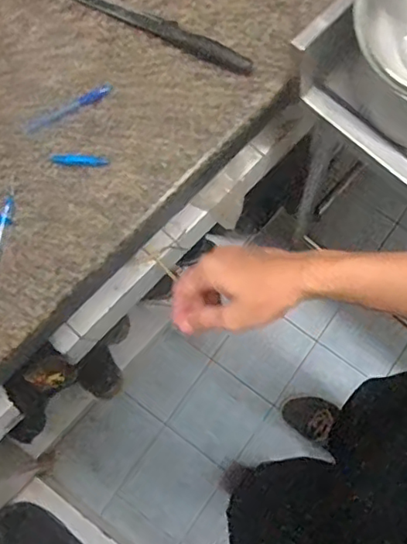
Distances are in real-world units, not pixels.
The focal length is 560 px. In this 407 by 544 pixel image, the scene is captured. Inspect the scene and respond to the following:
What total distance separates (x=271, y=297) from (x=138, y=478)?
3.602 ft

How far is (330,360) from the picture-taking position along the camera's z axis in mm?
1447

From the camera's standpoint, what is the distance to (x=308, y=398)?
1377 mm

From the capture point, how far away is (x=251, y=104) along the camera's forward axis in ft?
2.308

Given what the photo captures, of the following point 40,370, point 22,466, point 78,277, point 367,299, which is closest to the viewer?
point 367,299

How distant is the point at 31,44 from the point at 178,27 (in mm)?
192

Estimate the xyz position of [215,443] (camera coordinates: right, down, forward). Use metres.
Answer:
(0.034, 0.435, 1.466)

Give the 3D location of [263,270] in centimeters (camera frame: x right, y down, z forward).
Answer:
(5.3, -0.2, 49.0)

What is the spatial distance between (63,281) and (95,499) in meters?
0.910

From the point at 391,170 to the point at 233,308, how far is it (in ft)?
1.059

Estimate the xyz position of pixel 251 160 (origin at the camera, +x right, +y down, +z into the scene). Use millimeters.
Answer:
(78, -182, 899)

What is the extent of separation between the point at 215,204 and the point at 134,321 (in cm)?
62.2

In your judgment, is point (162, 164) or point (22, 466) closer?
point (162, 164)

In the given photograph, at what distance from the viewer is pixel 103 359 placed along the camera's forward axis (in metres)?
1.443

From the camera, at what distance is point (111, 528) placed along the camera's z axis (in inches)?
54.74

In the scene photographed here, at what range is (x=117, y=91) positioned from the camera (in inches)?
28.36

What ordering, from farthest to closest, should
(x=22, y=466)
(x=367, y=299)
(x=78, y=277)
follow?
(x=22, y=466) → (x=78, y=277) → (x=367, y=299)

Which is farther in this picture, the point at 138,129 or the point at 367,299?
the point at 138,129

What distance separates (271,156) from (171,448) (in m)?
0.867

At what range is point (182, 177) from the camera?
697 millimetres

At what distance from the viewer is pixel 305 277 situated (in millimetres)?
480

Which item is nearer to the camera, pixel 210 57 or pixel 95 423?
pixel 210 57

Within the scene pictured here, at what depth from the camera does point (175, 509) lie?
4.699ft
